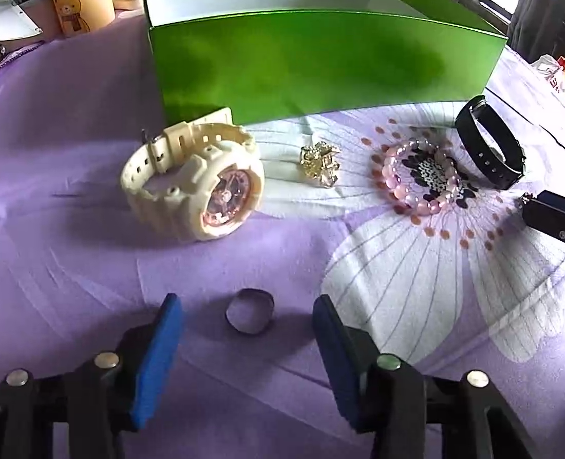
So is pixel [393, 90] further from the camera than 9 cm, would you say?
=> yep
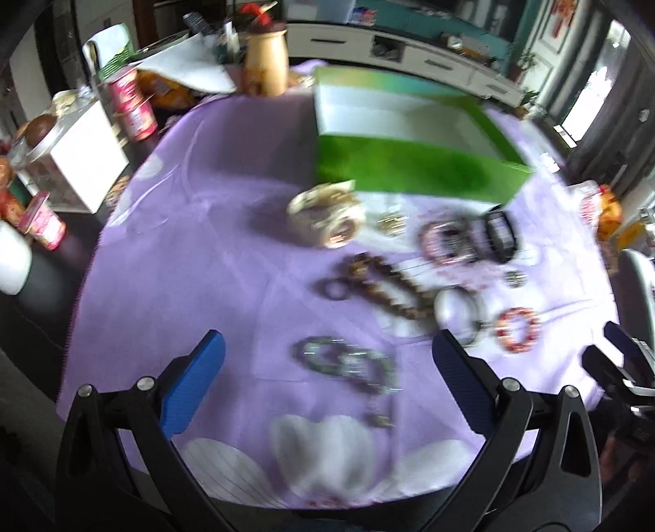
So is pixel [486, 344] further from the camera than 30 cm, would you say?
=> nope
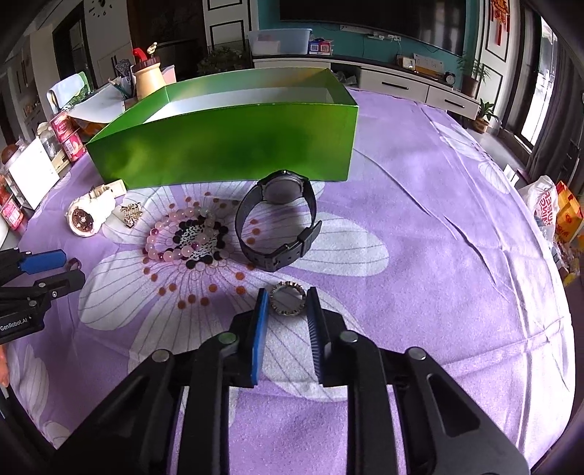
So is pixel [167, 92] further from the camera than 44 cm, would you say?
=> nope
